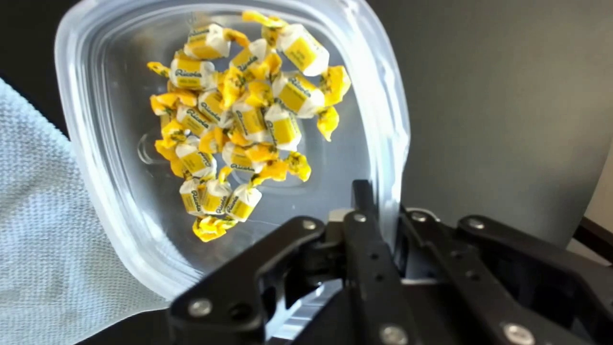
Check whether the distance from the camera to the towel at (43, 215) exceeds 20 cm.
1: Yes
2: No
1
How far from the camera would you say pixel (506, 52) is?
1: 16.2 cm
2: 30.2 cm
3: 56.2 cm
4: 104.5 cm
2
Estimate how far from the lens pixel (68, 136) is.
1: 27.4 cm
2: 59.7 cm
1
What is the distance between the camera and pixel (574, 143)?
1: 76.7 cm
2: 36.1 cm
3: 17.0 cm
2
